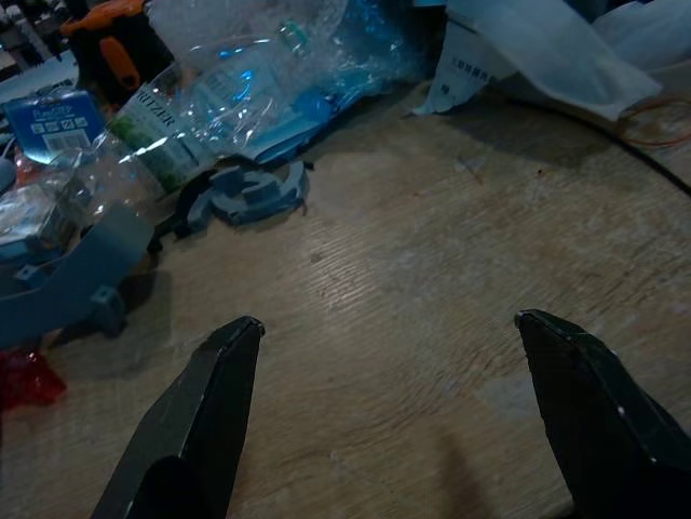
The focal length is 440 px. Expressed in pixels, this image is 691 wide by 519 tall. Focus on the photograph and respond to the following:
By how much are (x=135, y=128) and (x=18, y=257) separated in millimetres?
114

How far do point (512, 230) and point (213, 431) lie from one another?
182mm

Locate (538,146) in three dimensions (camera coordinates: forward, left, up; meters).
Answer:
(0.262, -0.112, 0.068)

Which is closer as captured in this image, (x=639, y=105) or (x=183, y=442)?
(x=183, y=442)

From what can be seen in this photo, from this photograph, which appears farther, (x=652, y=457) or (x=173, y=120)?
(x=173, y=120)

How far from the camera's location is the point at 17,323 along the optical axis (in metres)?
0.216

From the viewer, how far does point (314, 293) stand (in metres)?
0.220

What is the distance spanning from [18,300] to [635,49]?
362 mm

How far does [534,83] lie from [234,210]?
0.186 metres

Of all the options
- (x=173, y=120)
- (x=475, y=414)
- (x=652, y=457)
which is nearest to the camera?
(x=652, y=457)

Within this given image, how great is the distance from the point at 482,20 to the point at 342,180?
5.08 inches

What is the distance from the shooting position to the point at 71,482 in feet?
0.580

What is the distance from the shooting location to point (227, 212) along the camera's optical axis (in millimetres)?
274

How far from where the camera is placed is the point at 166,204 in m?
0.301

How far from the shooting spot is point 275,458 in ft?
0.546

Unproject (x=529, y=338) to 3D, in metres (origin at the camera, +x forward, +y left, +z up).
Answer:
(0.105, -0.043, -0.019)

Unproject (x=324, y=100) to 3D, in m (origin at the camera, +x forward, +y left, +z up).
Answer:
(0.315, 0.018, 0.115)

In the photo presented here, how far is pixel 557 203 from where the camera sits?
225 millimetres

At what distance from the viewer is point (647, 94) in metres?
0.230

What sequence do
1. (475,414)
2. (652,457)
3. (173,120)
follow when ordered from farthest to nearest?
(173,120)
(475,414)
(652,457)

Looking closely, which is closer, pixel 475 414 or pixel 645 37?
pixel 475 414

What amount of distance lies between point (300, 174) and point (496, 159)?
12.0 centimetres

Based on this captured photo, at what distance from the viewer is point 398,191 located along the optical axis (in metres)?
0.262
